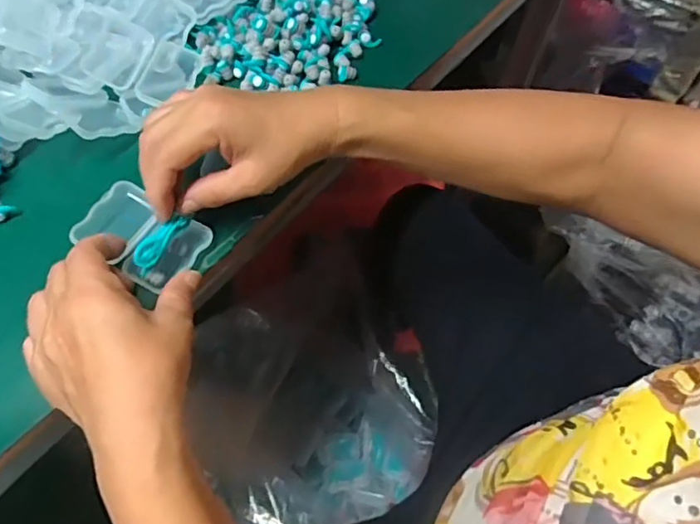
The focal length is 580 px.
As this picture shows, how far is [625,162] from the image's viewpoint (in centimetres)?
34.9

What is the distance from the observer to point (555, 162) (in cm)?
36.3

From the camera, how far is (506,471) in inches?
15.27

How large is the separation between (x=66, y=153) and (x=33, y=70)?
0.065 m

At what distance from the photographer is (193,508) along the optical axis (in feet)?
0.825

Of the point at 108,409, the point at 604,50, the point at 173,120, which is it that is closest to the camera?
the point at 108,409

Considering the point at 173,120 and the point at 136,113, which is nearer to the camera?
the point at 173,120

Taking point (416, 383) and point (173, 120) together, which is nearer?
point (173, 120)

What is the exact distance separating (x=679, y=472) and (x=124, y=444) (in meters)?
0.242

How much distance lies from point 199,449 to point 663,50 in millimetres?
807

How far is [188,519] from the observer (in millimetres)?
247

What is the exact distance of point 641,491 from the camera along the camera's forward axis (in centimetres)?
26.8

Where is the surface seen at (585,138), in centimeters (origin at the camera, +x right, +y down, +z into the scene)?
(14.2, -7.5, 35.7)

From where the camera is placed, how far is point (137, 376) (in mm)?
270

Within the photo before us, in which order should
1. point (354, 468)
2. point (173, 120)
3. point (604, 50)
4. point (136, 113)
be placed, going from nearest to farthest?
1. point (173, 120)
2. point (136, 113)
3. point (354, 468)
4. point (604, 50)

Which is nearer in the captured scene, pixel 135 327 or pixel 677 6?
pixel 135 327

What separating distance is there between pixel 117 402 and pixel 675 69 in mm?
834

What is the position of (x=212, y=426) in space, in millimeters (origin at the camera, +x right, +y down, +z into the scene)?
(-177, 210, 728)

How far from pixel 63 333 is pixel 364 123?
203 mm

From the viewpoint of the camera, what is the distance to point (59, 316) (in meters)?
0.287

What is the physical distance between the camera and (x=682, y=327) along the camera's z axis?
2.700ft

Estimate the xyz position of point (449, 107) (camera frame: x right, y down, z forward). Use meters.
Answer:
(0.061, -0.096, 0.360)

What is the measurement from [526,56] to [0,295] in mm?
791
